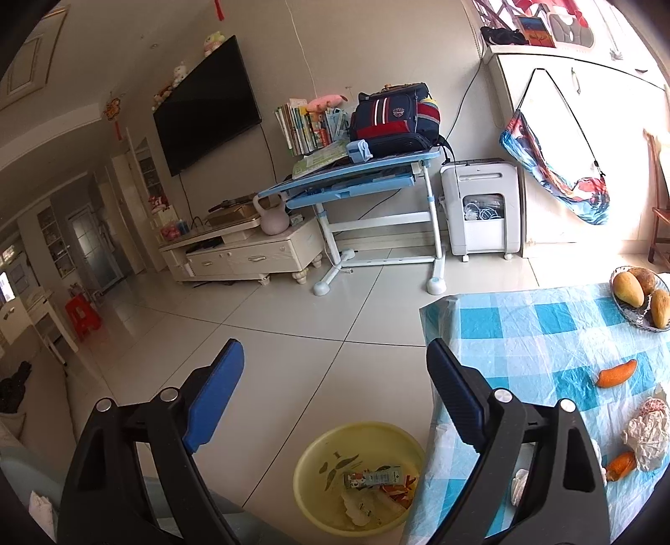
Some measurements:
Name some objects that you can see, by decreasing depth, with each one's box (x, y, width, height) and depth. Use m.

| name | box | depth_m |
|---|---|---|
| black television | [154, 36, 107, 140] | 1.385 |
| white rolling cabinet | [441, 159, 80, 103] | 1.011 |
| blue study desk | [259, 148, 187, 148] | 0.945 |
| navy blue backpack | [350, 83, 101, 74] | 0.761 |
| yellow plastic basin | [293, 422, 131, 115] | 0.420 |

